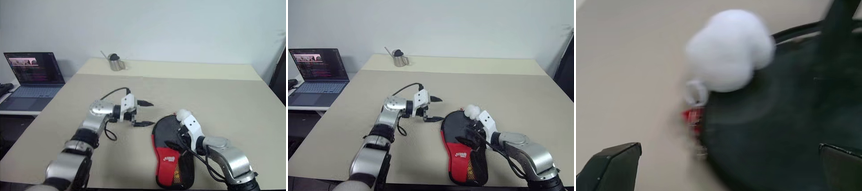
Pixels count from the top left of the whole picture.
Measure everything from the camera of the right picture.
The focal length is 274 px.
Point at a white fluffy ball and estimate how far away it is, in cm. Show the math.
Location: (729, 49)
Edge pixels: (699, 79), (760, 20)
Span in the image = √((760 - 699)² + (79 - 20)²) = 85 px
Actual span ≈ 6.3 cm
Distance from the camera = focal length · actual span / span in the image = 274 · 6.3 / 85 = 20.3 cm
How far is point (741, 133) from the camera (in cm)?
18.7
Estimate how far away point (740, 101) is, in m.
0.207
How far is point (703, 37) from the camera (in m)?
0.191
